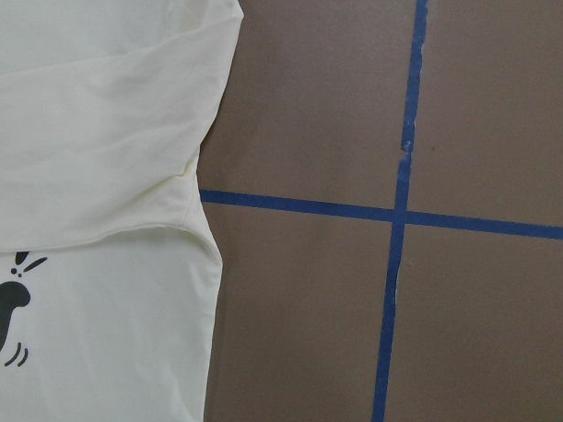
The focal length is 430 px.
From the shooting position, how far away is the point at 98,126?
0.341 metres

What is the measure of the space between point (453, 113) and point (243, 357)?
25.8 cm

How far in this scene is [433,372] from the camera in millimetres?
341

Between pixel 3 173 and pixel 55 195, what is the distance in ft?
0.153

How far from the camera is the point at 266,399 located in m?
0.340

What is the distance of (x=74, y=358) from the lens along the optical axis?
0.334 meters

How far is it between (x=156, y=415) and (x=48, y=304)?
0.398 feet

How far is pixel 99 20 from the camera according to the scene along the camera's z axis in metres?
0.344

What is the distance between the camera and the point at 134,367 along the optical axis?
0.333 meters

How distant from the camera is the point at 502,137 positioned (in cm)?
34.3

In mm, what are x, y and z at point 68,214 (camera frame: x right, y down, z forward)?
(-168, 3, 335)

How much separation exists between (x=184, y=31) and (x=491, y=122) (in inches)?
10.18

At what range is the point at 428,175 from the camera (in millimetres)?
343

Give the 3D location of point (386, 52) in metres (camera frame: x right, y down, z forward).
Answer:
(0.085, -0.128, 0.344)

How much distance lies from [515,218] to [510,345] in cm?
10.2

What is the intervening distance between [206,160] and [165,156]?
0.033 meters

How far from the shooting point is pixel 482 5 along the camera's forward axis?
345mm

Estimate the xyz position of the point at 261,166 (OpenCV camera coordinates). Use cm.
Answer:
(-1.6, -3.6, 34.3)
